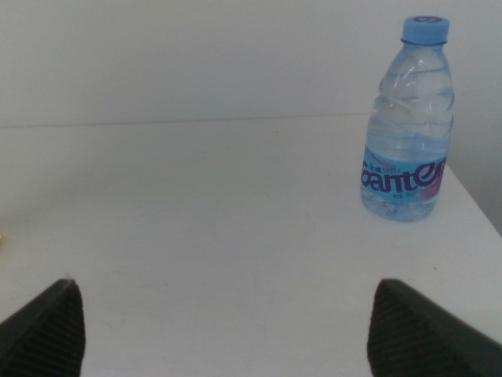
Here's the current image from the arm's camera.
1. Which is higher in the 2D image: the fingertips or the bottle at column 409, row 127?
the bottle at column 409, row 127
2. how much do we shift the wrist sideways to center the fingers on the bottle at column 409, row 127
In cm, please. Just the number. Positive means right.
15.3
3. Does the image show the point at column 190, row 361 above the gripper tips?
no
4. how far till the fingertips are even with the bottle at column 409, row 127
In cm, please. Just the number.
26.1
